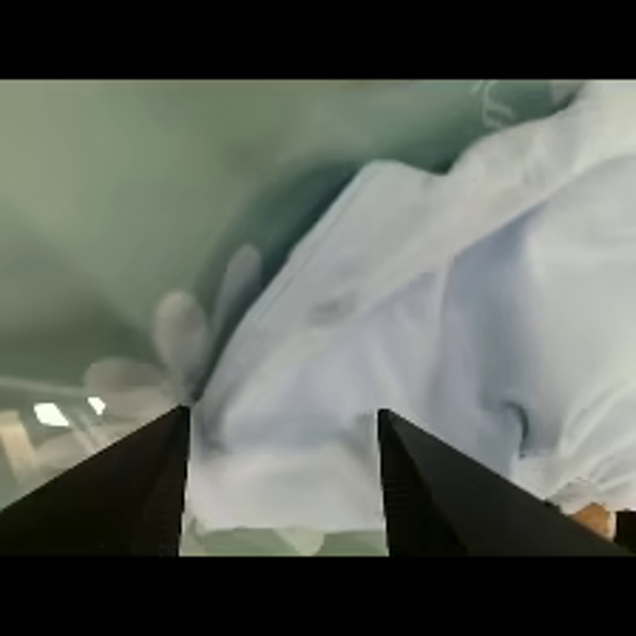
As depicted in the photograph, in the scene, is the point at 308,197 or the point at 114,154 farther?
the point at 308,197

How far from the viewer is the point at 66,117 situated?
116 mm

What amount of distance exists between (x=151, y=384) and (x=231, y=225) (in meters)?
0.05

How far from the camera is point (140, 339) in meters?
0.16

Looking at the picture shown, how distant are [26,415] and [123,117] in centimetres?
7.0

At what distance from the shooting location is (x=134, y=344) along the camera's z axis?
16.0cm

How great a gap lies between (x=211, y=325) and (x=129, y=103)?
66 millimetres

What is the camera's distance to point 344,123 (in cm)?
16.4

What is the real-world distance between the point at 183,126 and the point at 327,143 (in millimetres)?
44

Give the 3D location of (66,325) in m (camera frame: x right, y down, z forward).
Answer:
(-0.048, -0.001, 0.143)

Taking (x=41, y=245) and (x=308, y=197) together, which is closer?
(x=41, y=245)

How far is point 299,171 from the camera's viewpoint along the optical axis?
0.16 metres

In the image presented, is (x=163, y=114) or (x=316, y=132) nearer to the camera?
(x=163, y=114)

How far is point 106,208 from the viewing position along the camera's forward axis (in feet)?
0.43

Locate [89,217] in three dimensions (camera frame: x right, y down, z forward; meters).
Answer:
(-0.040, -0.021, 0.130)

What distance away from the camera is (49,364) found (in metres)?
0.15

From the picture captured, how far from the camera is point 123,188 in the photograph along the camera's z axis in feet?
0.43

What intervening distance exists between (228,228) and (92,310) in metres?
0.04

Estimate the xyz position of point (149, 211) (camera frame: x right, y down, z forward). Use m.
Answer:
(-0.030, -0.024, 0.140)

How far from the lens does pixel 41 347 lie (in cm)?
14.2

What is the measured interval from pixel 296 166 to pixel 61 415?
8.0 centimetres
